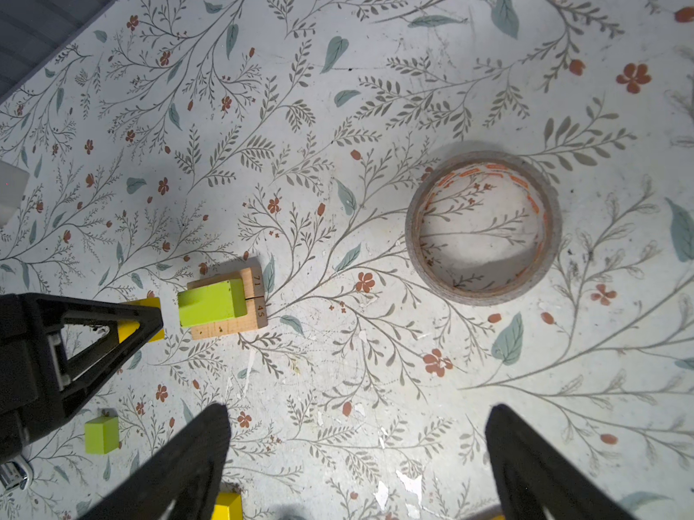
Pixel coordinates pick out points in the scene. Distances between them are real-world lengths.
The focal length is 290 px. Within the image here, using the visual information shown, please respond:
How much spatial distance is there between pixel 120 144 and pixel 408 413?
1.331 ft

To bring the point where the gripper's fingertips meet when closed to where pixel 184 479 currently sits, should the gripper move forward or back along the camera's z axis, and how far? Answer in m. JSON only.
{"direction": "back", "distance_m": 0.022}

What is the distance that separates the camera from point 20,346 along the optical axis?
0.459 feet

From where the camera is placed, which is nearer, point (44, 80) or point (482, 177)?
point (482, 177)

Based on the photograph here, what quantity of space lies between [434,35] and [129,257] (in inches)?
14.33

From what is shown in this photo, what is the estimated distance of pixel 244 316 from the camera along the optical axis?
0.836ft

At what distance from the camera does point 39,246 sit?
1.318ft

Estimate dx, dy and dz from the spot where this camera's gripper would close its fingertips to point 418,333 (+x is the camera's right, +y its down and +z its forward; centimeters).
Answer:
(5.0, 0.2, 11.8)

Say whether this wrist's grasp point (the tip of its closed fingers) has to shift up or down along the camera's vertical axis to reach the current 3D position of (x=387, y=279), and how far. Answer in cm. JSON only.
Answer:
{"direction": "up", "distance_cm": 3.5}

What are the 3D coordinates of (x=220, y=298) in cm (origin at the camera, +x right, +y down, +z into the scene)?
(-10.4, 2.9, 24.6)

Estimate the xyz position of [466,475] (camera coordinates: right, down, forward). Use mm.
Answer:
(82, 137, 198)

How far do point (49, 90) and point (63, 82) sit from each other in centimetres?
3.1

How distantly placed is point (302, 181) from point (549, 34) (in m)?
0.202

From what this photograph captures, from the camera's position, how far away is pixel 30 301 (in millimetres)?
149

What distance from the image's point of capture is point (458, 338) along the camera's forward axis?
202 mm

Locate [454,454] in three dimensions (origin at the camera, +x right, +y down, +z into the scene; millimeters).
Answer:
(75, 126, 202)

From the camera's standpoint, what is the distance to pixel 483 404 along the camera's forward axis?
19.6 centimetres

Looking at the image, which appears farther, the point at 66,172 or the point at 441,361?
the point at 66,172

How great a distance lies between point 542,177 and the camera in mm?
165

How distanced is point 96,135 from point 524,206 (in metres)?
0.470

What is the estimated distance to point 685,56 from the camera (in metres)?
0.159

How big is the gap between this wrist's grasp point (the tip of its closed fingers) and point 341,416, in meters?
0.155

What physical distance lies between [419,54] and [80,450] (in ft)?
1.723

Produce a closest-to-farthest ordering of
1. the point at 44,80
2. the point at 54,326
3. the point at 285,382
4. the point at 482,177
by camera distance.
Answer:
the point at 54,326, the point at 482,177, the point at 285,382, the point at 44,80

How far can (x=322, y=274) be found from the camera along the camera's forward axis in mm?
245

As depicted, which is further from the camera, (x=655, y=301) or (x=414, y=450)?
(x=414, y=450)

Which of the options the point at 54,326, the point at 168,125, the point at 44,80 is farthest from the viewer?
the point at 44,80
